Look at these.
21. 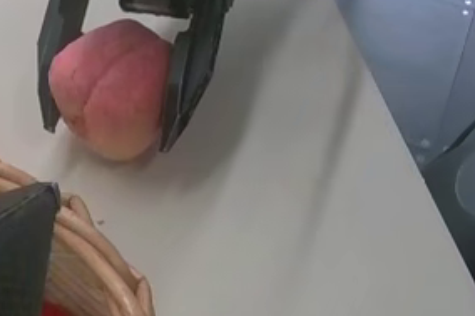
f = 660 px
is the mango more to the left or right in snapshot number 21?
left

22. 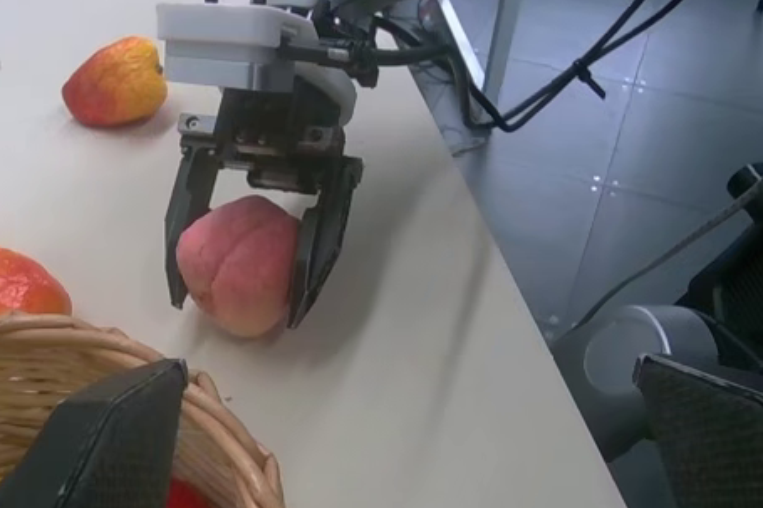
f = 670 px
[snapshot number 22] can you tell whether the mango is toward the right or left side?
left

